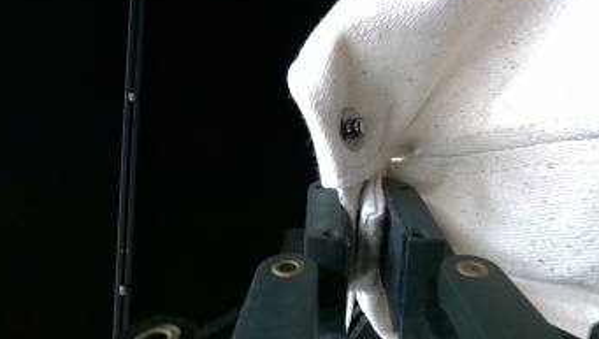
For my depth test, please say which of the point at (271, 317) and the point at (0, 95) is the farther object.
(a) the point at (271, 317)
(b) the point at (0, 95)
b
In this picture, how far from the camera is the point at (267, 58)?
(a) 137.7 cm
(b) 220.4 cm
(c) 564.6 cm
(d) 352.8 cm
a
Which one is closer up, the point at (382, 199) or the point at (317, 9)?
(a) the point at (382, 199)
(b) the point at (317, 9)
a
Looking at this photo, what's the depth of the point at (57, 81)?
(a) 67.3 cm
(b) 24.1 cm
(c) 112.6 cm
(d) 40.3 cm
c
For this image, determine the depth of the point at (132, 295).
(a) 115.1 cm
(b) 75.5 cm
a
